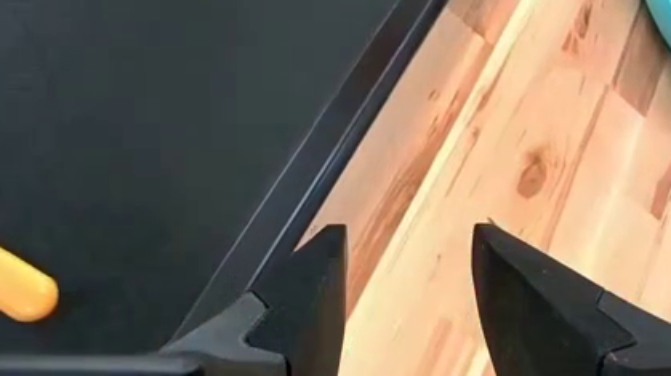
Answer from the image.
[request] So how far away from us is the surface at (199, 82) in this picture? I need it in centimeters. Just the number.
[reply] 25.8
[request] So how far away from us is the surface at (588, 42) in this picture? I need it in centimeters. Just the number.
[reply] 35.9
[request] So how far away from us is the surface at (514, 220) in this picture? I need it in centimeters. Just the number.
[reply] 31.7
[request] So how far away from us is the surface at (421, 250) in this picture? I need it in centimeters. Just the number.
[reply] 29.1
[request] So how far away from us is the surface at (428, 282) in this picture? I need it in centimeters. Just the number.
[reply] 29.0
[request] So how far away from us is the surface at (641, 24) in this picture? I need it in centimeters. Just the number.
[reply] 38.1
